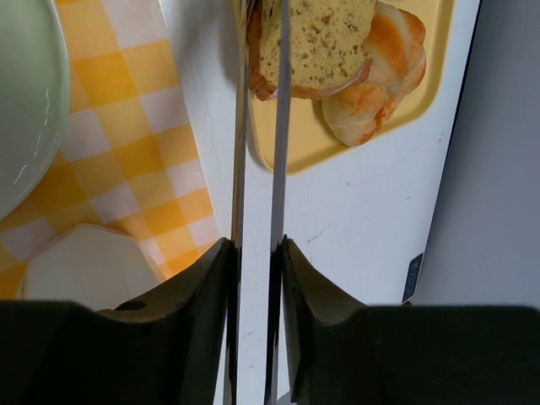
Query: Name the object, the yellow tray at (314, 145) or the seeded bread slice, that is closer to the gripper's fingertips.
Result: the seeded bread slice
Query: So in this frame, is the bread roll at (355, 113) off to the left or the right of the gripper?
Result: right
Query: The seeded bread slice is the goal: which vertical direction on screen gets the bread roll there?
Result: up
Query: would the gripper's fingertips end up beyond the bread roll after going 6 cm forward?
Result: no
